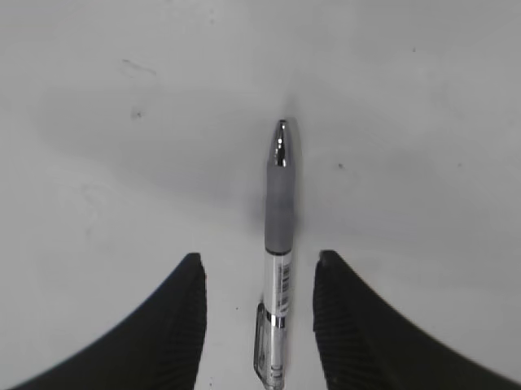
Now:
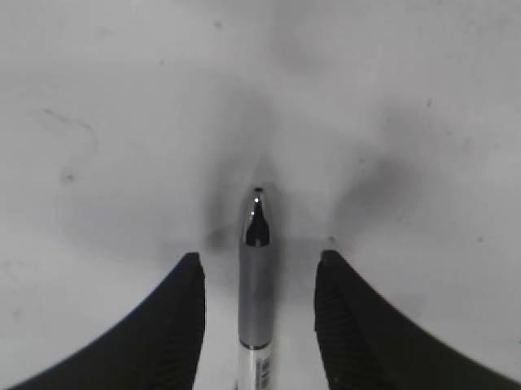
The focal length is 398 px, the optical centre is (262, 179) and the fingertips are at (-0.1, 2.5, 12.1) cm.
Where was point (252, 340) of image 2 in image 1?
[276, 246]
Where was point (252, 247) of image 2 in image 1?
[279, 166]
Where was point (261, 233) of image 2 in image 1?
[286, 156]
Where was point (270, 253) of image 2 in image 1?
[291, 175]
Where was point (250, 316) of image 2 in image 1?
[274, 223]
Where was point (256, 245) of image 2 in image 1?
[282, 165]
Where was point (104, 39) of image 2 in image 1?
out of view
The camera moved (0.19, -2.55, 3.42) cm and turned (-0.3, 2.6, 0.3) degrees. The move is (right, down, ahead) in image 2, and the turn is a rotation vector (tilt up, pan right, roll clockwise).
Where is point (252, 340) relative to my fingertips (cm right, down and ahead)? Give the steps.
Match in image 1: (276, 246)
Lens distortion: small
Corrected for the turn = (276, 246) rotated by (0.3, -2.6, -0.3) degrees = (258, 244)
Shift in y = 244 - 340 = -96 px
Pixels from centre = 244 - 179 = 65 px
Depth = (focal length * move down - pixels from centre * move ahead) / shift = (398 * (-2.55) - 65 * 3.42) / (-96) = (-1014.9 - 222.3) / (-96) = -1237.2 / (-96) = 12.9 cm
Right of the camera = (x - centre x) * depth / focal length = (252 - 262) * 12.9 / 398 = -0.3 cm
Down from the camera = (y - centre y) * depth / focal length = (340 - 179) * 12.9 / 398 = 5.2 cm
From the fingertips = (right, down, depth) - fingertips = (-0.3, 5.2, 12.9) - (-0.1, 2.5, 12.1) = (-0.2, 2.7, 0.8) cm
Is that point where the fingertips would close? no
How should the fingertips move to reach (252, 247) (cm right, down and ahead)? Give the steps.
Match in image 1: (279, 166)
Lens distortion: small
Corrected for the turn = (279, 166) rotated by (0.3, -2.6, -0.3) degrees = (261, 164)
Shift in y = 164 - 247 = -83 px
Pixels from centre = 164 - 179 = -15 px
Depth = (focal length * move down - pixels from centre * move ahead) / shift = (398 * (-2.55) - (-15) * 3.42) / (-83) = (-1014.9 - (-51.3)) / (-83) = -963.6 / (-83) = 11.6 cm
Right of the camera = (x - centre x) * depth / focal length = (252 - 262) * 11.6 / 398 = -0.3 cm
Down from the camera = (y - centre y) * depth / focal length = (247 - 179) * 11.6 / 398 = 2.0 cm
From the fingertips = (right, down, depth) - fingertips = (-0.3, 2.0, 11.6) - (-0.1, 2.5, 12.1) = (-0.2, -0.5, -0.5) cm
Is that point where the fingertips would close? yes
